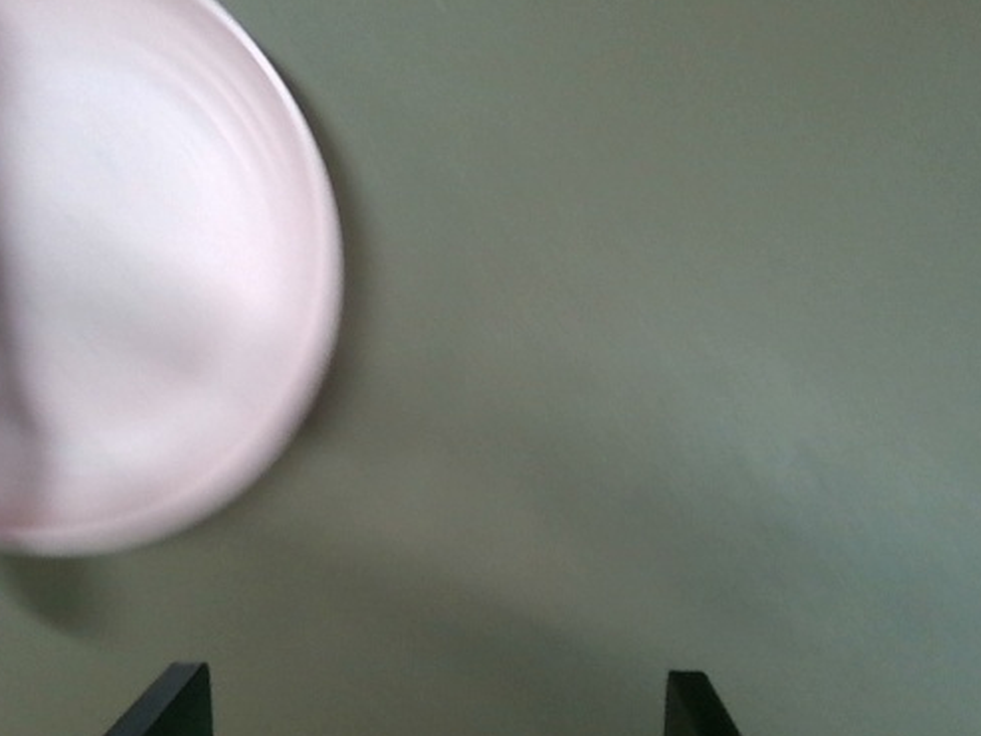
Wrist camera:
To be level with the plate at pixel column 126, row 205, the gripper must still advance 10.9cm.
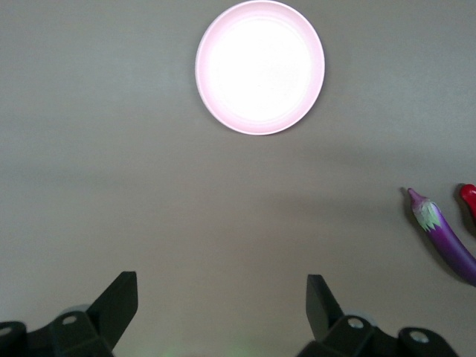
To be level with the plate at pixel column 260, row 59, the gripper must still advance 31.5cm.
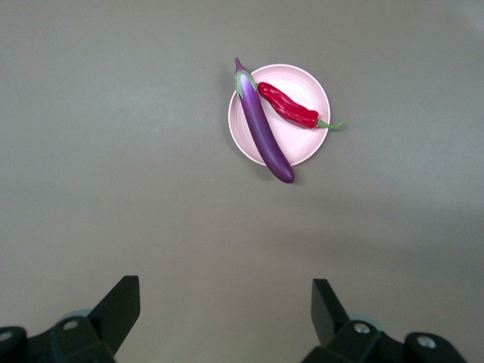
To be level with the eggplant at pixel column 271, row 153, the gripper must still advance 38.9cm.
